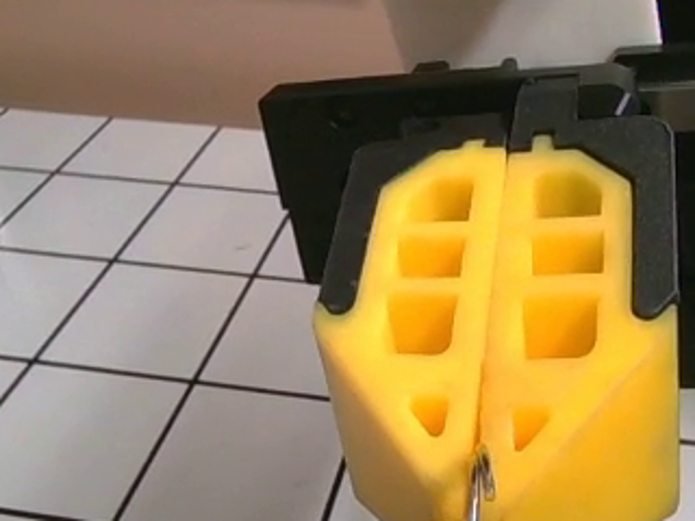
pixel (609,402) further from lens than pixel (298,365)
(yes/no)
no
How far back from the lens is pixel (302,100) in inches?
6.4
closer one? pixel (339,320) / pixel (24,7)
pixel (339,320)
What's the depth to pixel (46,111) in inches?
31.3
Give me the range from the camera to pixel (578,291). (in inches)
4.4
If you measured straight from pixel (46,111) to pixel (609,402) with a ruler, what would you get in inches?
30.2
